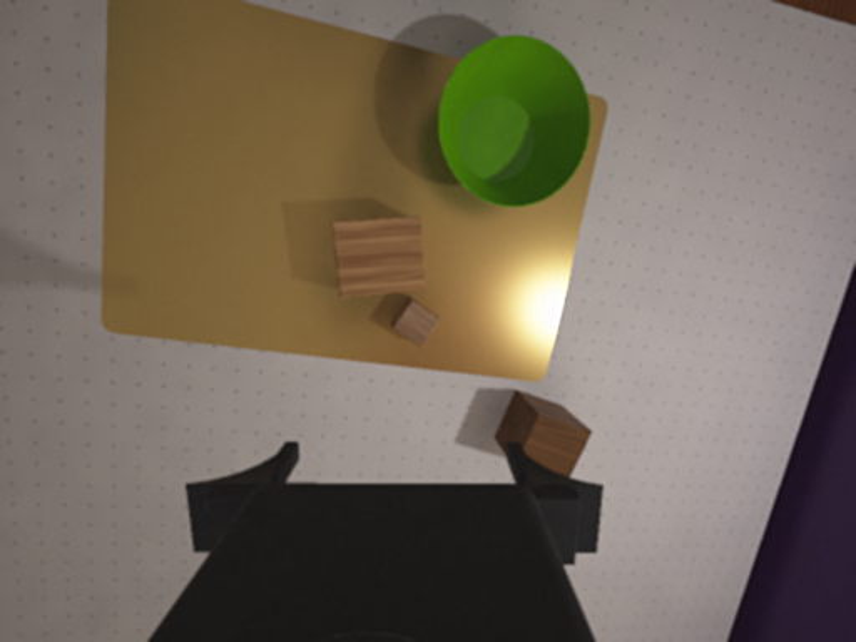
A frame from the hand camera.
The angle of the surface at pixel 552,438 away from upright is 90 degrees.
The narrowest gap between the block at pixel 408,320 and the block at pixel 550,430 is 0.11 meters.
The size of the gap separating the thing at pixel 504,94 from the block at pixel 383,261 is 0.04 meters.
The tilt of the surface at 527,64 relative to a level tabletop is 63 degrees.
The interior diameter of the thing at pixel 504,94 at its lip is 0.11 meters.
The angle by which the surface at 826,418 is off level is 90 degrees.
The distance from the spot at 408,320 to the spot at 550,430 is 0.15 meters.
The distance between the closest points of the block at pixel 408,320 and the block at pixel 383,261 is 0.01 meters.
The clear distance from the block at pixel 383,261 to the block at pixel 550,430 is 0.14 meters.
